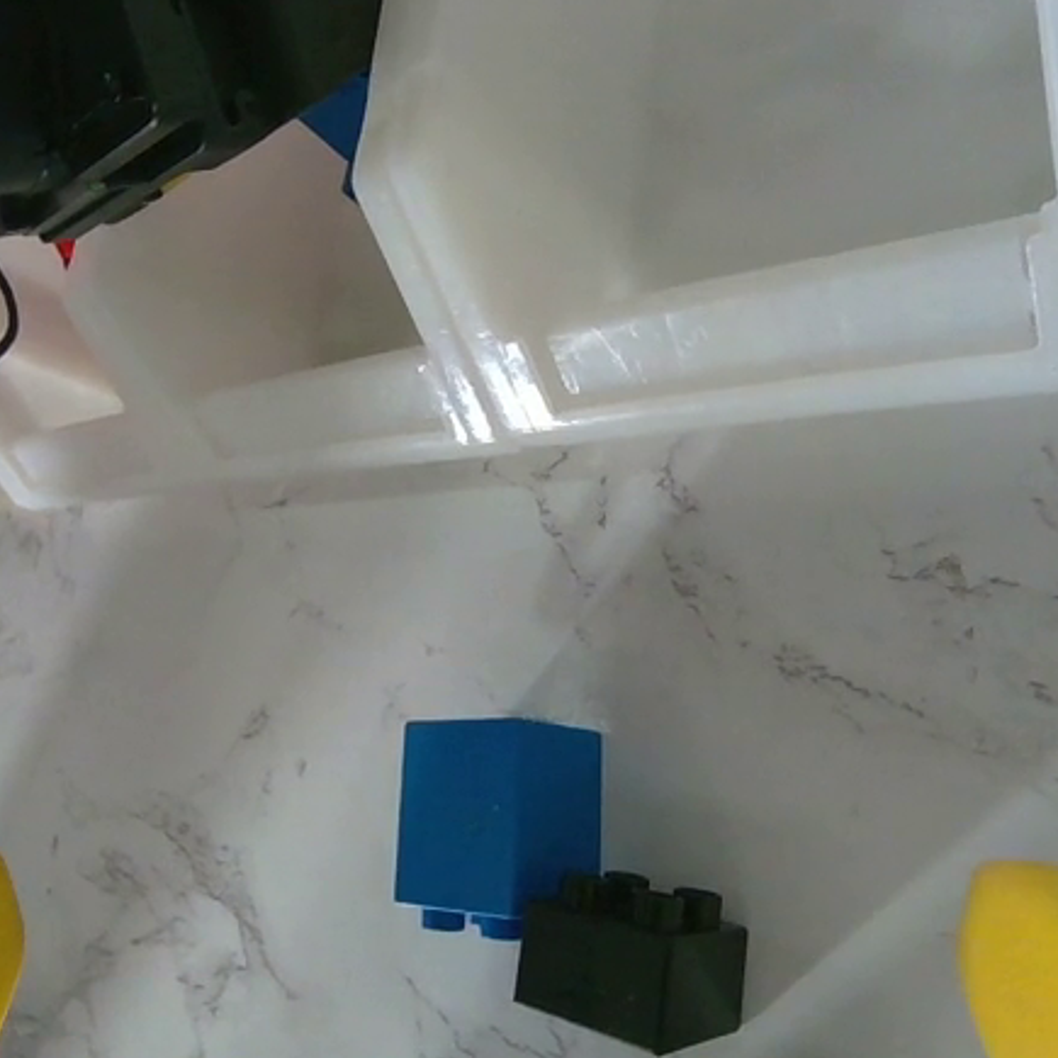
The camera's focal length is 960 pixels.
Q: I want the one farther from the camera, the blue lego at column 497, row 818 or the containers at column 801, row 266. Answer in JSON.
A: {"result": "blue lego"}
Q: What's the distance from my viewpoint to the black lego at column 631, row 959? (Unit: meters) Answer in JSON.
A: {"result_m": 0.165}
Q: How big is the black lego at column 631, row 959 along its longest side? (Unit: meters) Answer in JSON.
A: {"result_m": 0.043}
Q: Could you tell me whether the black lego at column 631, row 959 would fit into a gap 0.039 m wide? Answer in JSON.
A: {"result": true}
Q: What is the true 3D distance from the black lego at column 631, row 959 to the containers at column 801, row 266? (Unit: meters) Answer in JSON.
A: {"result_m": 0.122}
